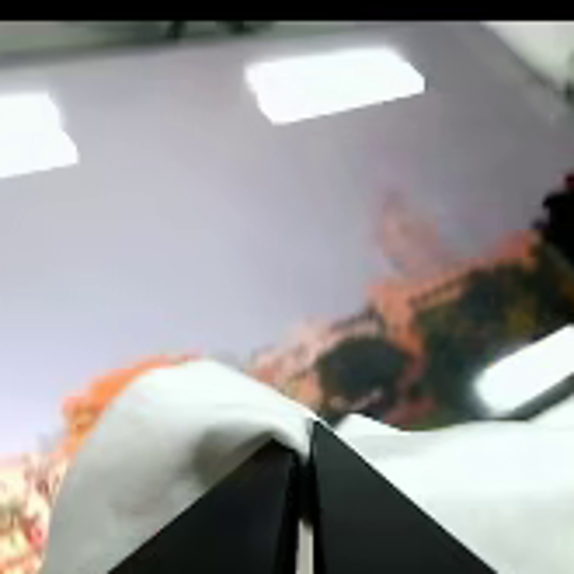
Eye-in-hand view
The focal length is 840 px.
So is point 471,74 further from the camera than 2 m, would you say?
No.
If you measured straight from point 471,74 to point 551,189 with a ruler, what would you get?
Around 0.210 m.
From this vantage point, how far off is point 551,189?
Around 1.039 m.
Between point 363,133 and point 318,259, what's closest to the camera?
Point 318,259.
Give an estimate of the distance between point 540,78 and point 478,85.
Around 0.129 m.
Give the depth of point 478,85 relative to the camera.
Around 1.129 m.
